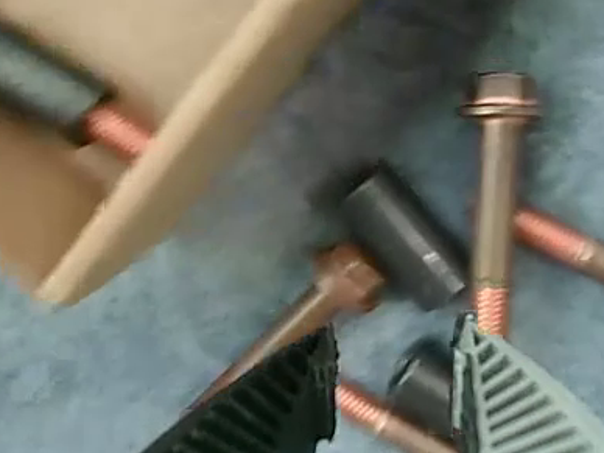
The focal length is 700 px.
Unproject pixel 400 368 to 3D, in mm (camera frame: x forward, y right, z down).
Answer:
(179, 25, 37)

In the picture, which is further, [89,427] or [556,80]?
[89,427]

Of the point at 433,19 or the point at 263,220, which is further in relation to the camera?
the point at 263,220

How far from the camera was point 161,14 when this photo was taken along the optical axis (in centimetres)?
17.7

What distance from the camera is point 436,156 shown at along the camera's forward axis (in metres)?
0.171

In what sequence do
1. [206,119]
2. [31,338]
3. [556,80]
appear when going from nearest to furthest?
1. [206,119]
2. [556,80]
3. [31,338]

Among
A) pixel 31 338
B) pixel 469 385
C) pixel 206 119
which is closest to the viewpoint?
pixel 469 385

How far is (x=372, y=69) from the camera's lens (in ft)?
0.558

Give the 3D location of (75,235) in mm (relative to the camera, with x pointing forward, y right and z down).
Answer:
(165, -51, 2)

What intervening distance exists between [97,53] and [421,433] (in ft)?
0.416

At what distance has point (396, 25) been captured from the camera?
0.546 feet

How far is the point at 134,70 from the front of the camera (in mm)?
181

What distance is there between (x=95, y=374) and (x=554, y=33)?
15.4cm

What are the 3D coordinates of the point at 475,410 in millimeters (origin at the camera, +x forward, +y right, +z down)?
(101, 25, 27)

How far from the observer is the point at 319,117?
0.176m

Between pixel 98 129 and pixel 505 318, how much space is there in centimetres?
10.6

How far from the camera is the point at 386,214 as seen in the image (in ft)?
0.535

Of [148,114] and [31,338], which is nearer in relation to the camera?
[148,114]

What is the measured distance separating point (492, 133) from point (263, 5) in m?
0.062

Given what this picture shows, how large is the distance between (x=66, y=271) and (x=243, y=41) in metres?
0.056

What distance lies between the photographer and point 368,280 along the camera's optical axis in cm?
16.8

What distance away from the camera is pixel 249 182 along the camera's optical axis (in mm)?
184
